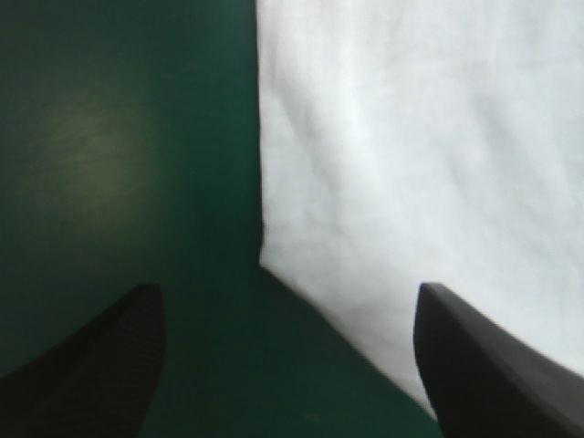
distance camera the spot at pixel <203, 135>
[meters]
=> 0.140 m
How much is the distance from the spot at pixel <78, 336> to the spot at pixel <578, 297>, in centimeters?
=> 15.5 cm
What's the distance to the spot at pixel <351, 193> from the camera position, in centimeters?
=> 14.5 cm
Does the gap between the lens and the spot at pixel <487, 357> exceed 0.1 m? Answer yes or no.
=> No
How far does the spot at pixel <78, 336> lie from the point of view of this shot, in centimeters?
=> 8.9 cm
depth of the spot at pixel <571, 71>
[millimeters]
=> 134 mm
